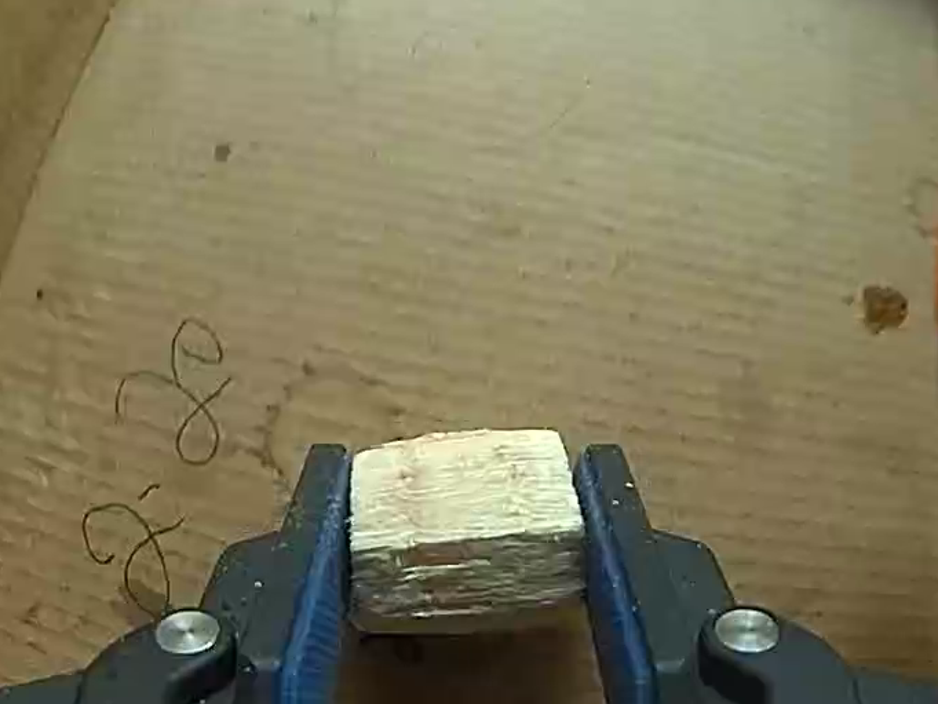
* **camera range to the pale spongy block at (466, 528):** 101 millimeters
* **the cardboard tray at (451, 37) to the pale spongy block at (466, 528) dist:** 102 millimeters
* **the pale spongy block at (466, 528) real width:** 29 millimeters
